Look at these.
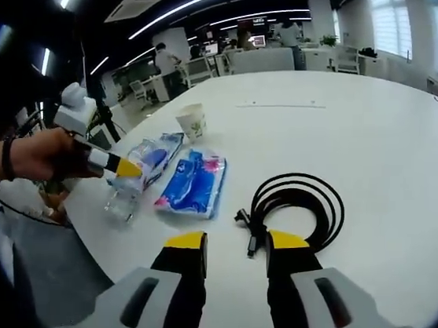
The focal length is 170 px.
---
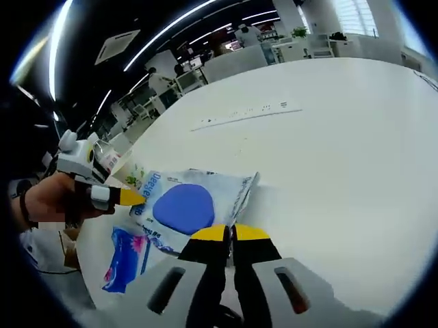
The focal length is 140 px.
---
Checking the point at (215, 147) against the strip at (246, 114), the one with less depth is the point at (215, 147).
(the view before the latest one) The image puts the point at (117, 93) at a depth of four hundred twenty-two centimetres.
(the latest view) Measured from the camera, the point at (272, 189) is sixteen centimetres away.
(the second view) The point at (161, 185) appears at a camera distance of twenty-three centimetres.
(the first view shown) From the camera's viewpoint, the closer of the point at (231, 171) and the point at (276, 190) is the point at (276, 190).
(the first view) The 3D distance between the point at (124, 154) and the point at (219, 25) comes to five hundred fifty-four centimetres.
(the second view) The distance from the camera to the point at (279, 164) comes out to eighteen centimetres.
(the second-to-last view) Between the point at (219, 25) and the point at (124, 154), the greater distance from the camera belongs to the point at (219, 25).
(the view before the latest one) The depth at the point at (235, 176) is twenty-nine centimetres.
